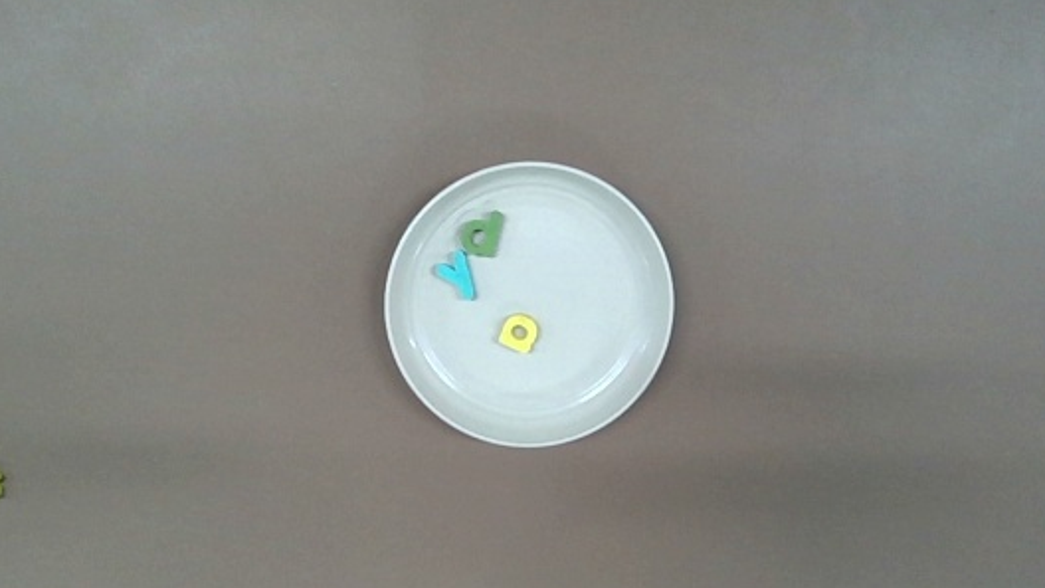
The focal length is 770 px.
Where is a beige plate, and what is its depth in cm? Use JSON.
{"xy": [592, 311], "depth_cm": 54.7}
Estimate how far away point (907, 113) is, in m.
0.519
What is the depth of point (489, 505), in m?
0.587
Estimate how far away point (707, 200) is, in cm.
53.3
